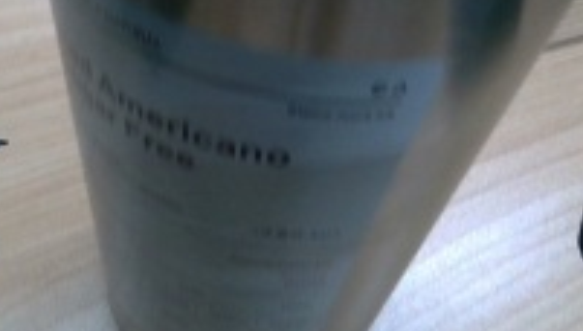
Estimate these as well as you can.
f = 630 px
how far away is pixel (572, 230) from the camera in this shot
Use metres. Maybe 0.236 metres.
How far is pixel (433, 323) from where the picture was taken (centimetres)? The camera is 20.8 centimetres from pixel (433, 323).
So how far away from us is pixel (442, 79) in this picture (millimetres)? About 84 millimetres from the camera.
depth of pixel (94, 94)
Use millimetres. The camera is 98 millimetres from pixel (94, 94).
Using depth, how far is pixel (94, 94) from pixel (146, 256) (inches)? Looks like 1.7 inches.
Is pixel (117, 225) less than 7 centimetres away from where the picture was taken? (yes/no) No
